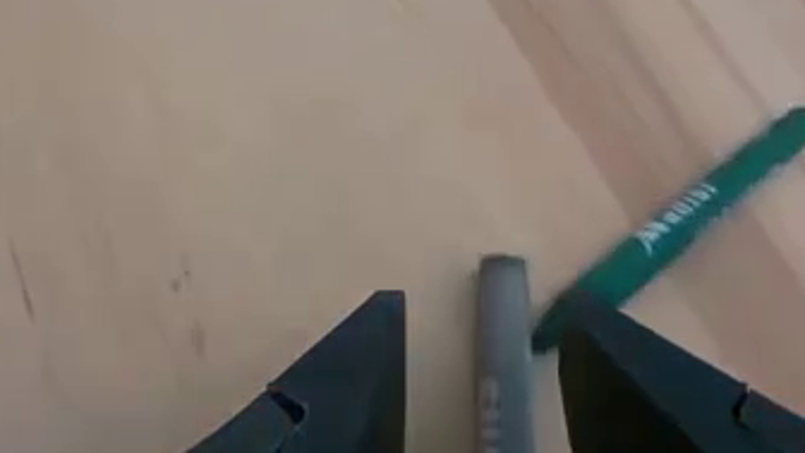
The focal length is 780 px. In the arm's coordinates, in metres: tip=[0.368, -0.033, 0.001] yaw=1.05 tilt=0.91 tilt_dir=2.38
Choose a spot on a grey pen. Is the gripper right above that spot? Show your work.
Grey pen: at (501, 382)
Spot straight below the gripper: (464, 350)
Gap right in the picture ≈ 0.005 m
Gap up in the picture ≈ -0.005 m
Picture right, in the arm's axes = (cos(yaw), sin(yaw)) = (cos(1.05), sin(1.05)) = (0.498, 0.867)
Picture up, in the arm's axes = (-sin(yaw), cos(yaw)) = (-0.867, 0.498)
Move = gap right × picture right + gap up × picture up = 0.005 × (0.498, 0.867) + (-0.005) × (-0.867, 0.498) = (0.007, 0.002) m
Goal = tip + move = (0.368, -0.033) + (0.007, 0.002) = (0.375, -0.031) m
Distance to move = √(0.007² + 0.002²) = 0.007 m
Lined up (within 0.02 m)? 0.007 < 0.02, so yes
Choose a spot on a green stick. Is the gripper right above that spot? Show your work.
Green stick: at (676, 221)
Spot straight below the gripper: (464, 350)
Gap right in the picture ≈ 0.040 m
Gap up in the picture ≈ 0.027 m
Picture right, in the arm's axes = (cos(yaw), sin(yaw)) = (cos(1.05), sin(1.05)) = (0.498, 0.867)
Picture up, in the arm's axes = (-sin(yaw), cos(yaw)) = (-0.867, 0.498)
Move = gap right × picture right + gap up × picture up = 0.040 × (0.498, 0.867) + 0.027 × (-0.867, 0.498) = (-0.003, 0.048) m
Goal = tip + move = (0.368, -0.033) + (-0.003, 0.048) = (0.365, 0.015) m
Distance to move = √((-0.003)² + 0.048²) = 0.048 m
Lined up (within 0.02 m)? 0.048 ≥ 0.02, so no
